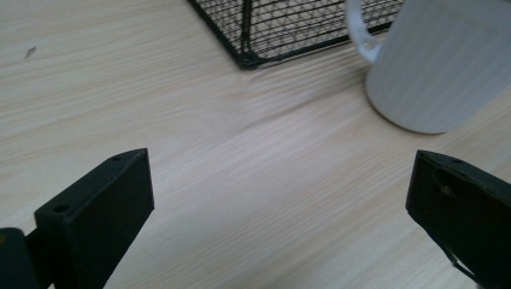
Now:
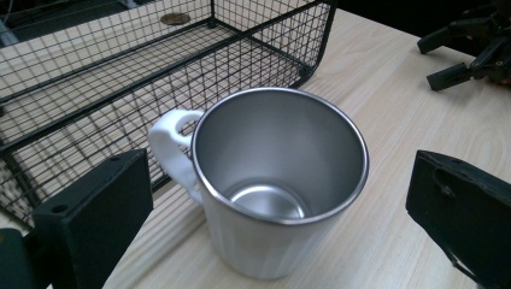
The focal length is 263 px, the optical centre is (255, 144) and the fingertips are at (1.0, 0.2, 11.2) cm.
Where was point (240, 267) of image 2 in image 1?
[395, 118]
